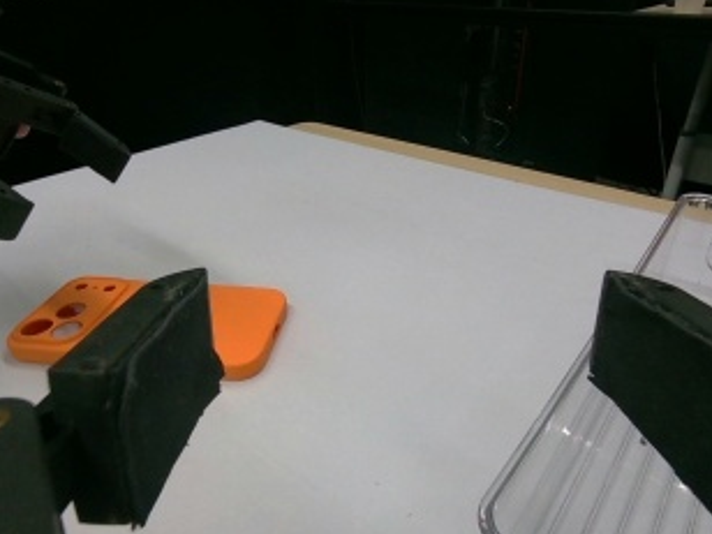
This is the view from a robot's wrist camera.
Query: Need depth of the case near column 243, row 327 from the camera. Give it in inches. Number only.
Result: 11
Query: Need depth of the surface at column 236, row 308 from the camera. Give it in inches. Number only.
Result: 12
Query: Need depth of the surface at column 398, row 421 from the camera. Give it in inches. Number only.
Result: 9
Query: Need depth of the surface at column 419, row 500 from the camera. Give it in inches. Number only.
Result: 8
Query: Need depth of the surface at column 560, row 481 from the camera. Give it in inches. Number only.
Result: 8
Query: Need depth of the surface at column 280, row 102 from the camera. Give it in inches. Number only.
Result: 55
